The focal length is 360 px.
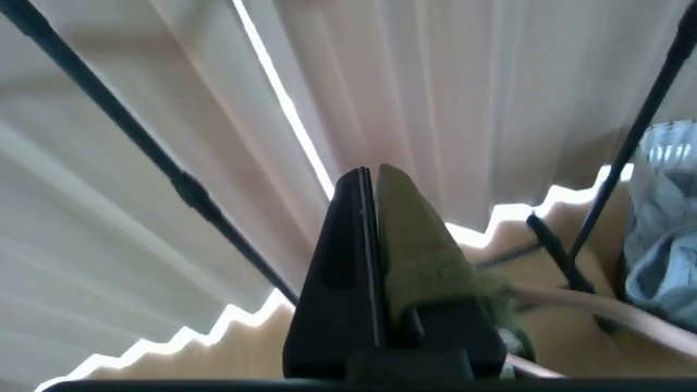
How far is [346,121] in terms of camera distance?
2.416ft

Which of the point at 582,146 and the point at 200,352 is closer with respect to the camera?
the point at 582,146

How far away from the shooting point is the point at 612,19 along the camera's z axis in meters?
0.688

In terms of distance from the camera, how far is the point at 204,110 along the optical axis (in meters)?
0.636

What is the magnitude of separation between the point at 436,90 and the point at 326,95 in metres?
0.234

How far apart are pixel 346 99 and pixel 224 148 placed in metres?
0.261

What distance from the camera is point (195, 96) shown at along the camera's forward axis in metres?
0.613

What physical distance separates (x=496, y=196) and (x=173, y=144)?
898 mm

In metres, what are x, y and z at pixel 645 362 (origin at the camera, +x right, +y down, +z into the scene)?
(0.762, 0.425, 0.884)

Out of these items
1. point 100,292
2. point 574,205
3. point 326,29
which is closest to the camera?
point 326,29

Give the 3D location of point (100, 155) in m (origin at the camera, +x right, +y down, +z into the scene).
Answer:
(-0.425, -0.069, 0.620)

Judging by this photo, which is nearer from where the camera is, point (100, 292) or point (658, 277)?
point (658, 277)

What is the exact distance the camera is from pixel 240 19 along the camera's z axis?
48.5 centimetres

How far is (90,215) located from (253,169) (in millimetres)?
358

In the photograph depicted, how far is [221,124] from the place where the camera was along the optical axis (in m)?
0.676

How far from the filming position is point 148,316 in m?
1.111

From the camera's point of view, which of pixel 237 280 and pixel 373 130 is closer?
pixel 373 130

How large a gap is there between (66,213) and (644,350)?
55.27 inches

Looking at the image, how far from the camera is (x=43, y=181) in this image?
2.157 feet

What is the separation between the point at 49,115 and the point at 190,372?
100.8 centimetres

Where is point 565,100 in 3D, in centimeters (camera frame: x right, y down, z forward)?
(52.5, -22.1, 83.2)

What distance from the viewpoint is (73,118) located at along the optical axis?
563 mm

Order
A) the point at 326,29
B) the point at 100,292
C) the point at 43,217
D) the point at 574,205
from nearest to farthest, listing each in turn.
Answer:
the point at 326,29 → the point at 43,217 → the point at 100,292 → the point at 574,205
